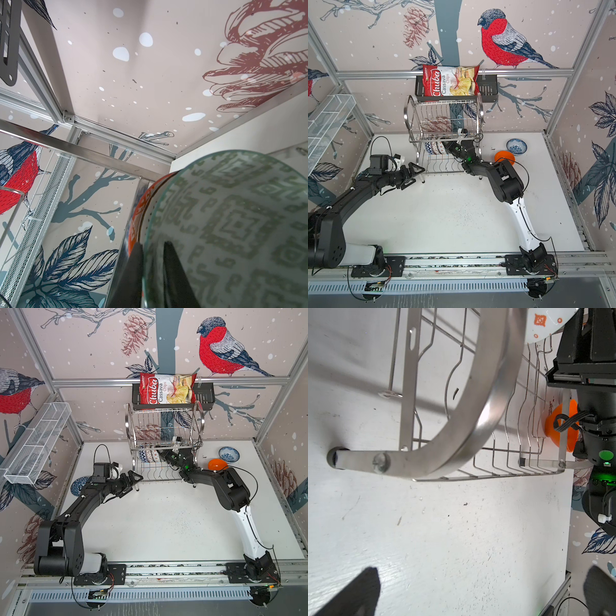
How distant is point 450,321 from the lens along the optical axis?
0.235 meters

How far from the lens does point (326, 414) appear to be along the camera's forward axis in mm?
163

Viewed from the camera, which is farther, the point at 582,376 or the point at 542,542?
the point at 542,542

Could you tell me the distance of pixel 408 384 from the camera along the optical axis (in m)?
0.117

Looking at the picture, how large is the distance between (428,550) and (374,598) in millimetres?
156

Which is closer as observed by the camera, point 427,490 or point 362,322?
point 362,322

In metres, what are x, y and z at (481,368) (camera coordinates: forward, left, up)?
(0.066, -0.006, 0.028)

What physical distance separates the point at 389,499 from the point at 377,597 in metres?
0.114

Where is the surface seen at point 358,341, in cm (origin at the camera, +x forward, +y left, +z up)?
(17.2, 8.0, 8.9)

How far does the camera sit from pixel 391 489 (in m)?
0.207

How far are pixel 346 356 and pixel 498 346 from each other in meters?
0.150

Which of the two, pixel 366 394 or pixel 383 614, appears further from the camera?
pixel 383 614

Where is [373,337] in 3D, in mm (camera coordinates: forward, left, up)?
(180, 72, 97)

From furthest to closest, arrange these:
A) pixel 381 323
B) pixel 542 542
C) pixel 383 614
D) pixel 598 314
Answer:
pixel 542 542 → pixel 383 614 → pixel 381 323 → pixel 598 314

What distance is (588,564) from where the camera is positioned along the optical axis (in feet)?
2.416

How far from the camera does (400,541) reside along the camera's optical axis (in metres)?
0.220

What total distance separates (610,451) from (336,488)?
270mm

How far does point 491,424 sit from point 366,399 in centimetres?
14.4

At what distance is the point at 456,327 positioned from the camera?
24.2 centimetres

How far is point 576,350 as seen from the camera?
18.3 centimetres

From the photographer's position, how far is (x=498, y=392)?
68 mm

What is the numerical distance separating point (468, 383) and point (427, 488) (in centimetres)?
18.1

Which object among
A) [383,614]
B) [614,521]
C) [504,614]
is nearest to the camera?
[383,614]
